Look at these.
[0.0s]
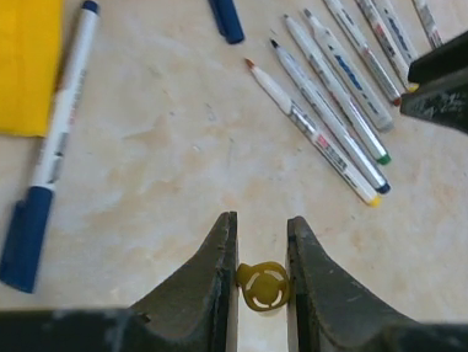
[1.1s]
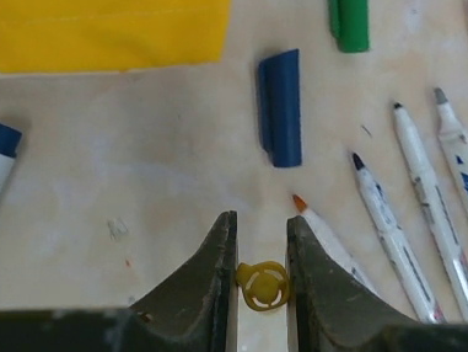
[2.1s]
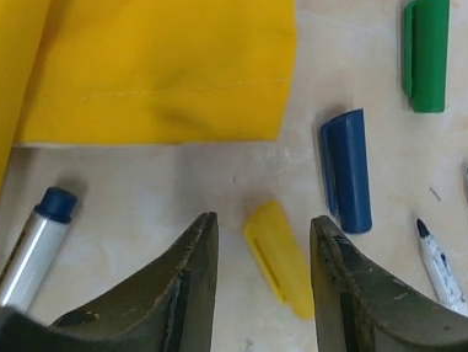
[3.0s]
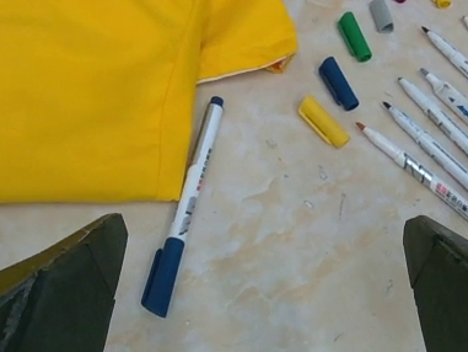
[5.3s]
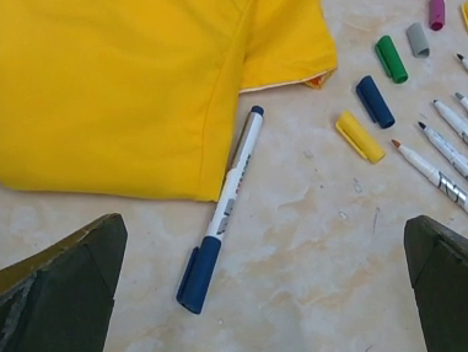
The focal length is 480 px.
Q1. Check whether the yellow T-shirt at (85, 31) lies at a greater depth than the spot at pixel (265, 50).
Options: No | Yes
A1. No

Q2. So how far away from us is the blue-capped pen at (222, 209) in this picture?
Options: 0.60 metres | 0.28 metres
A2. 0.28 metres

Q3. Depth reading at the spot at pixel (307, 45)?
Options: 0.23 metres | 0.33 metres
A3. 0.33 metres

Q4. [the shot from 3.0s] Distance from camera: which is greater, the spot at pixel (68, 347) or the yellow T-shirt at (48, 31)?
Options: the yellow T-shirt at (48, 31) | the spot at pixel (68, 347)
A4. the yellow T-shirt at (48, 31)

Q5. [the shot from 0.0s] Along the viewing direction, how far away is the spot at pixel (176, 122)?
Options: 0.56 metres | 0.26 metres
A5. 0.26 metres

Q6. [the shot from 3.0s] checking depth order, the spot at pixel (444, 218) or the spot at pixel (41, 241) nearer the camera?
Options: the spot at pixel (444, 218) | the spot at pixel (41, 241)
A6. the spot at pixel (41, 241)

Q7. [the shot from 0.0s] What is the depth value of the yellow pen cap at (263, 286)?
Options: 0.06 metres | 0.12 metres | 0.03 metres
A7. 0.12 metres

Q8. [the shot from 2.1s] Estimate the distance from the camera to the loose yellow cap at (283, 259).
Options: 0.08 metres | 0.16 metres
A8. 0.16 metres

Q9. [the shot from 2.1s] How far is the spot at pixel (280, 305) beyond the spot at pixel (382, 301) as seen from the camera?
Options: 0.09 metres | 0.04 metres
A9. 0.09 metres

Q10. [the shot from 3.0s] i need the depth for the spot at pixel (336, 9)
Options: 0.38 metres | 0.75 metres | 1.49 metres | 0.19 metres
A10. 0.38 metres

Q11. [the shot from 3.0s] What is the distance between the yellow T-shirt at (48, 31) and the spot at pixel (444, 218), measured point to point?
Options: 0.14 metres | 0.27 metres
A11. 0.27 metres

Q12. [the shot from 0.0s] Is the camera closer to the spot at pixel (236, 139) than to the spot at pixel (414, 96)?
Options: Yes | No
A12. No

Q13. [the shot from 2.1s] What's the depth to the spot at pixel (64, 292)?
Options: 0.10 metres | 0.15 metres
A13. 0.15 metres

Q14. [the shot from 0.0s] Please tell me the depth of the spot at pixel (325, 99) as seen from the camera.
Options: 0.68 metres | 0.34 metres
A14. 0.34 metres

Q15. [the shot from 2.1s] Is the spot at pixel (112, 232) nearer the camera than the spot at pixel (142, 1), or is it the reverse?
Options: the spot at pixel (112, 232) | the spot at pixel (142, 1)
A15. the spot at pixel (142, 1)

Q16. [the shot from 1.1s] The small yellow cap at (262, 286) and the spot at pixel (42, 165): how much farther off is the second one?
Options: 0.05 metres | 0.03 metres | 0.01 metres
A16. 0.03 metres

